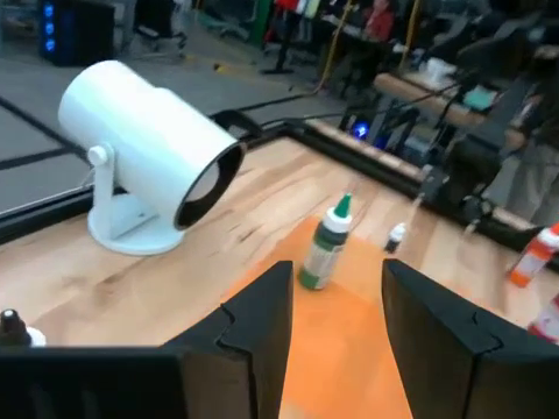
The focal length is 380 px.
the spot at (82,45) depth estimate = 308 cm
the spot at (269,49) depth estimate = 481 cm
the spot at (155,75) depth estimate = 329 cm
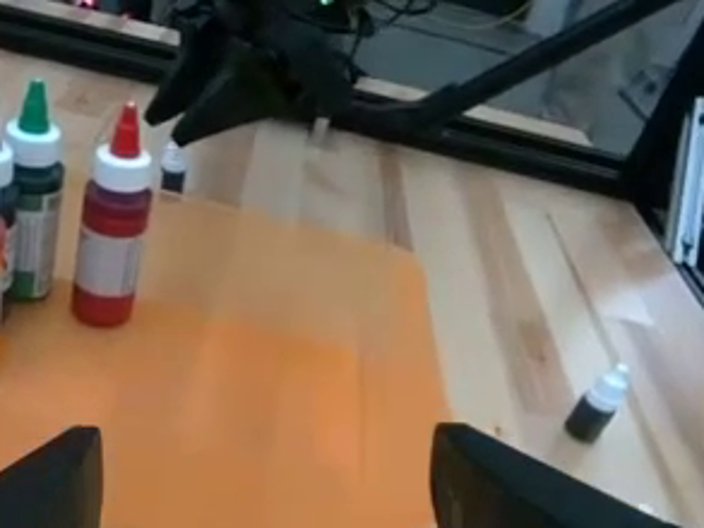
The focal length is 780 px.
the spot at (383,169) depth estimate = 72 cm
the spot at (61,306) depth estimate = 41 cm
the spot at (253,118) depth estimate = 52 cm
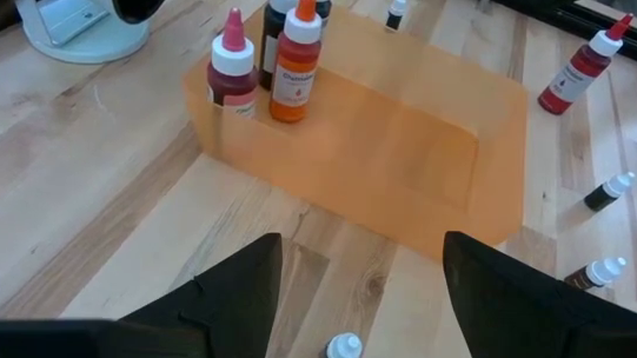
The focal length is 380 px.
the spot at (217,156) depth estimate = 31 cm
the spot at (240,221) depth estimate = 28 cm
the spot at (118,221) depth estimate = 27 cm
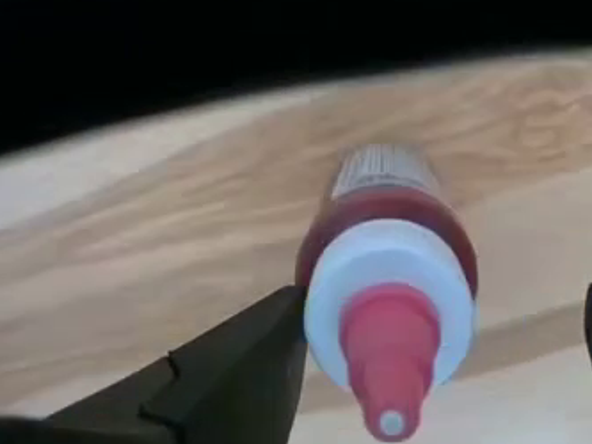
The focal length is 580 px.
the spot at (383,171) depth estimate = 13 cm
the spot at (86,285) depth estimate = 21 cm
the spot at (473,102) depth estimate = 17 cm
